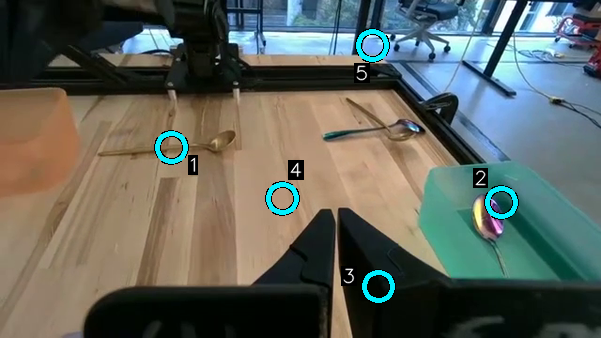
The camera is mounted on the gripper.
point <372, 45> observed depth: 135 in.
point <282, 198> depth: 14 in.
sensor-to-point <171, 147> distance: 16 in.
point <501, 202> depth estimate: 14 in.
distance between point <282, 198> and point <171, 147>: 7 in.
